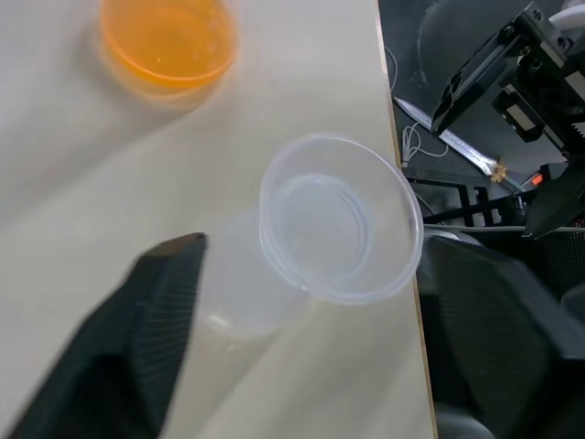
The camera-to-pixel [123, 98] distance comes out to 25.5 centimetres.
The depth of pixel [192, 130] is 26.5 centimetres.
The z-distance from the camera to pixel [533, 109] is 22.5 centimetres.
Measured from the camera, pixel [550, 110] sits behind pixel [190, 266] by 13.1 centimetres.
